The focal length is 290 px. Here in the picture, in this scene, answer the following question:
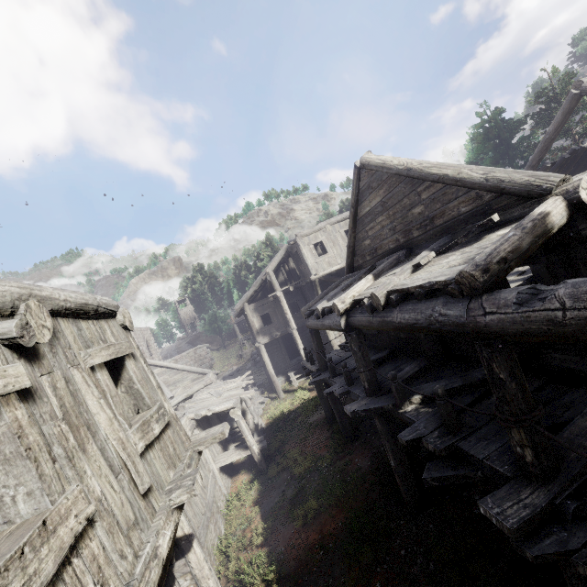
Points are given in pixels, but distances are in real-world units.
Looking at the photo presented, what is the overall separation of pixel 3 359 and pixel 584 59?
119205 millimetres

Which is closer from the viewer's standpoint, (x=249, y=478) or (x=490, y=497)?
(x=490, y=497)

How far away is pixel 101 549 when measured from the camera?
245 cm

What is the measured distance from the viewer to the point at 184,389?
2284 centimetres

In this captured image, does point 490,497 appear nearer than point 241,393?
Yes

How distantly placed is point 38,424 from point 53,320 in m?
1.28

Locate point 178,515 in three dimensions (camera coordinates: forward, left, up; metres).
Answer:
(3.62, 1.42, -2.73)

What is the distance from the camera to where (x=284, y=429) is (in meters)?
17.3

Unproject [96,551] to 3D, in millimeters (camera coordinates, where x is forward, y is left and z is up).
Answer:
(2404, 1612, -2115)

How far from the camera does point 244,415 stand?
16812 mm

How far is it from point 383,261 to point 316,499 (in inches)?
337

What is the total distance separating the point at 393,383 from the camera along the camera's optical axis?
6590 millimetres

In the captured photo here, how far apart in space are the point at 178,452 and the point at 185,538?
692 cm

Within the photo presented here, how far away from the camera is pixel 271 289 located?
894 inches

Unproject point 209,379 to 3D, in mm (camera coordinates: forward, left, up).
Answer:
(18766, 5366, -5483)

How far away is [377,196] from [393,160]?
1269mm

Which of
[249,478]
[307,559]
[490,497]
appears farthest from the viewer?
[249,478]

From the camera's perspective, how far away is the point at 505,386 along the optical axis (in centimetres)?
369

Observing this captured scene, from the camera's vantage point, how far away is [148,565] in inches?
109

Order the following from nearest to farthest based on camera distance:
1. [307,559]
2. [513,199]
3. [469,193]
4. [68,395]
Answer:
[68,395]
[513,199]
[469,193]
[307,559]

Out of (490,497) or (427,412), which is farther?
(427,412)

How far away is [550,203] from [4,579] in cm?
665

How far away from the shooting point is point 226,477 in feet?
50.2
